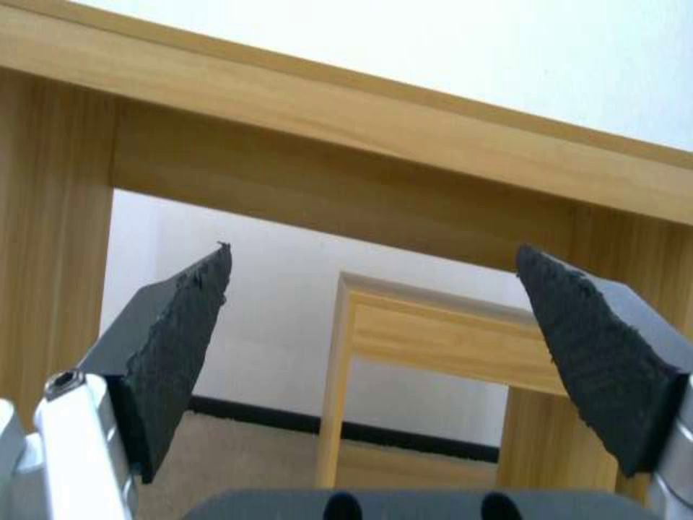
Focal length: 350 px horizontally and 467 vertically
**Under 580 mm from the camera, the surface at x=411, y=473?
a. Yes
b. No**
b

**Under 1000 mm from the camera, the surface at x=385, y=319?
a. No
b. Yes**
b

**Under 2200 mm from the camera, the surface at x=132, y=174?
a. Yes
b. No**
a

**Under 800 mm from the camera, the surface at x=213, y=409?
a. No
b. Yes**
a

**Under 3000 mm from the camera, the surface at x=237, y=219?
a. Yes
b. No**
a

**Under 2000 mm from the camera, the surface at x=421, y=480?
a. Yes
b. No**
a

